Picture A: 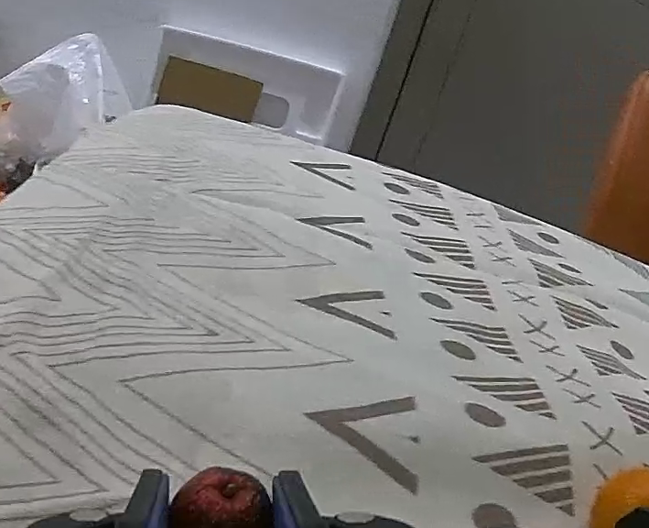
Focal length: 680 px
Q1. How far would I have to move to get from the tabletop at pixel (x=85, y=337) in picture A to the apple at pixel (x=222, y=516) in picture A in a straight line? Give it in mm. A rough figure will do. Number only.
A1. 126

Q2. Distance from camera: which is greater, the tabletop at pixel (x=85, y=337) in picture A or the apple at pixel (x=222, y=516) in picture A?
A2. tabletop

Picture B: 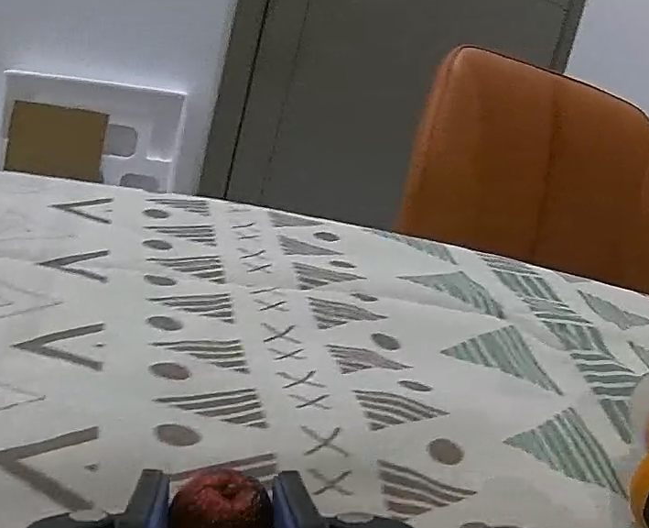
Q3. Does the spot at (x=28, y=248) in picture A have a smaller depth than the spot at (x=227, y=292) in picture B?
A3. yes

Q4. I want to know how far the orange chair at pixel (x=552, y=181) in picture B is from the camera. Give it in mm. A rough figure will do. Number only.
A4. 856

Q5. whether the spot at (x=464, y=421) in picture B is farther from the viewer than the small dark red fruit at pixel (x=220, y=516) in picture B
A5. yes

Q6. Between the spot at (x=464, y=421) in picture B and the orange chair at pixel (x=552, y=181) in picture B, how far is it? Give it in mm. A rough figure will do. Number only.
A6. 605

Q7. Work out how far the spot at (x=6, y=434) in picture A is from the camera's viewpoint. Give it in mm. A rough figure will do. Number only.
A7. 181

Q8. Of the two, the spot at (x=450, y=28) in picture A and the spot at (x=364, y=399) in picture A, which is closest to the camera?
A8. spot at (x=364, y=399) in picture A

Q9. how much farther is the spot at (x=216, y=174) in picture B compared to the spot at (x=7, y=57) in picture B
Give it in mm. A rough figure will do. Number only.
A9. 231

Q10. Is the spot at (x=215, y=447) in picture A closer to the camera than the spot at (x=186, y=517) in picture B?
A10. no

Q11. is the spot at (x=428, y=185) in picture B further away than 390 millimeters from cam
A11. yes

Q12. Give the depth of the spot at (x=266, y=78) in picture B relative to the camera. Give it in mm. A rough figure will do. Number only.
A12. 1643

